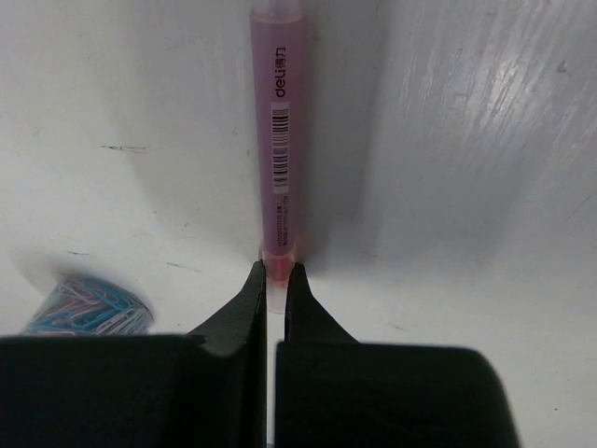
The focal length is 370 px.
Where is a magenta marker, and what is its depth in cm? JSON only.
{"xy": [276, 19], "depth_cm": 7.7}
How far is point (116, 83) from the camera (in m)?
0.10
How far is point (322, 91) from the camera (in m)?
0.09
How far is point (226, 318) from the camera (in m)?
0.09
